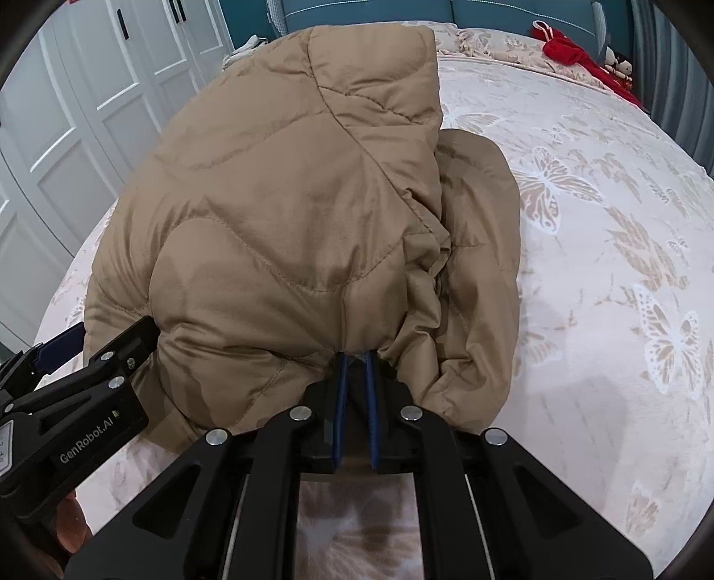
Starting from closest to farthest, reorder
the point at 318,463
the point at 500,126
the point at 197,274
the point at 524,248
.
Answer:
the point at 318,463
the point at 197,274
the point at 524,248
the point at 500,126

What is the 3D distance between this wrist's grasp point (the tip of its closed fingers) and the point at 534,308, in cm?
11.4

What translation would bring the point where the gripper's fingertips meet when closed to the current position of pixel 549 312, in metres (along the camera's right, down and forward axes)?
(0.119, -0.022, 0.012)

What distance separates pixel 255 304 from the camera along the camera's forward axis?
0.099 meters

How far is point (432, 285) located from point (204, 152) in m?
0.131

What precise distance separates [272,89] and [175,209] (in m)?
0.091

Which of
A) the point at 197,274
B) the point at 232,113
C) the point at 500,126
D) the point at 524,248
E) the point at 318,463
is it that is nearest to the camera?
the point at 318,463

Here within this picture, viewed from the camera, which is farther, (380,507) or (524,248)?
(524,248)

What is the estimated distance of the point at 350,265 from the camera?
4.20 inches

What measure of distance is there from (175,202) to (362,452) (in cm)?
13.5

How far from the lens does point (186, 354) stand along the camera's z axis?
9.6 centimetres

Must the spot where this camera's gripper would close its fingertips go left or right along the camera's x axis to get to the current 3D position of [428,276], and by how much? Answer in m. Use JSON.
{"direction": "right", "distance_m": 0.029}

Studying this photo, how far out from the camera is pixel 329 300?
0.354 ft

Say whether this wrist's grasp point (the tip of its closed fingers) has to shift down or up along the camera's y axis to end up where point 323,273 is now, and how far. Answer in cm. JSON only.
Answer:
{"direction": "up", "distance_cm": 4.3}

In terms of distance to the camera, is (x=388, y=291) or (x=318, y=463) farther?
(x=388, y=291)

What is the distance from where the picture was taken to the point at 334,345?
0.116 meters

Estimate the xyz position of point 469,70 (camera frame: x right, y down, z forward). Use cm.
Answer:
(32.4, -62.8, 55.1)

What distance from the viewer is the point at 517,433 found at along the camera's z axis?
10.8 centimetres

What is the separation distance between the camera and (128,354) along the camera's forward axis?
8.9 centimetres

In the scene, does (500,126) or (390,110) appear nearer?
(390,110)

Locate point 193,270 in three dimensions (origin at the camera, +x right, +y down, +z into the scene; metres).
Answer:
(-0.066, -0.008, 0.097)

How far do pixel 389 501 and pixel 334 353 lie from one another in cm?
7.9

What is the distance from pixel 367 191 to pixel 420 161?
3.0 centimetres

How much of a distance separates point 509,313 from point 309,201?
0.313 ft

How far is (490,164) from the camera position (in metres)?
0.168

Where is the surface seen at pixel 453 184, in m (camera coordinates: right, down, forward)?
(0.054, -0.059, 0.140)

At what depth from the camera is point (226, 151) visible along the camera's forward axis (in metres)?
0.112
